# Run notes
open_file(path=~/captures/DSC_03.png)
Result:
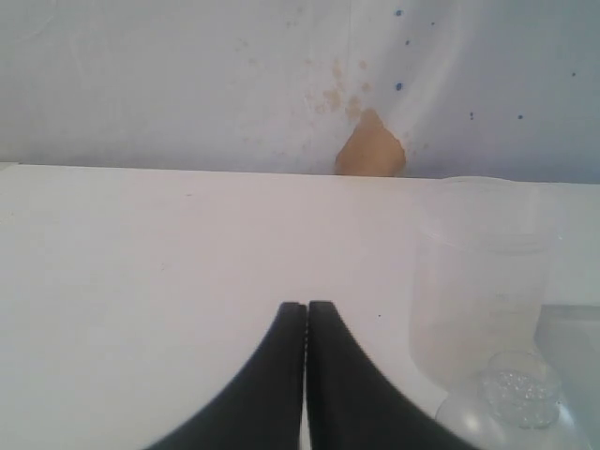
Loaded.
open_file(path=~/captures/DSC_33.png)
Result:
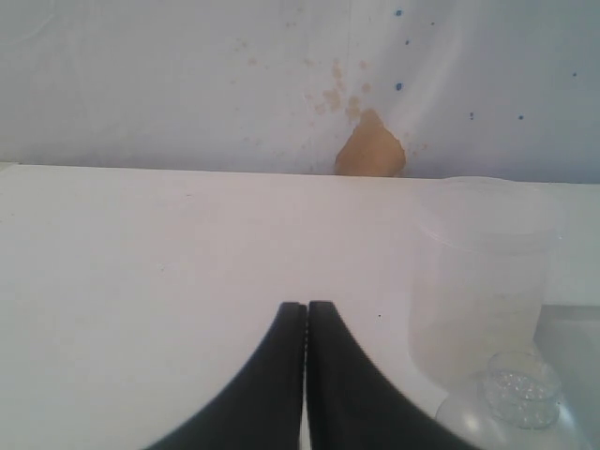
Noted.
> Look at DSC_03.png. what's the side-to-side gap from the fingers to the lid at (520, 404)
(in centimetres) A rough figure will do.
13 centimeters to the right or so.
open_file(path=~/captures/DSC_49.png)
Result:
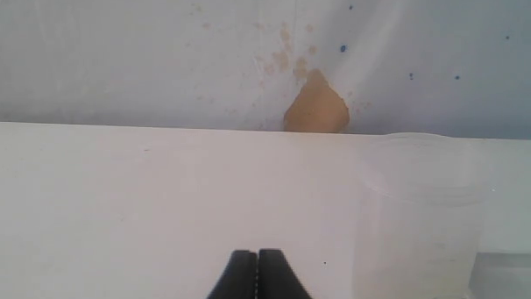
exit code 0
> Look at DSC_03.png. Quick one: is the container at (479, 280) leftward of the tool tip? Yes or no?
No.
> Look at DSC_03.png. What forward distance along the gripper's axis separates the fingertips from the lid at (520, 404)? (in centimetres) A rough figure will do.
11 centimeters more.
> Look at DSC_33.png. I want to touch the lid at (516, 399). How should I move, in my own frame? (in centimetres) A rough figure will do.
Move 13 centimeters to the right, 13 centimeters down and 12 centimeters forward.
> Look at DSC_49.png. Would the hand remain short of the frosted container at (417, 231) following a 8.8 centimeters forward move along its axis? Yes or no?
Yes.
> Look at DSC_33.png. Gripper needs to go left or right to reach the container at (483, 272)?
My answer: right.
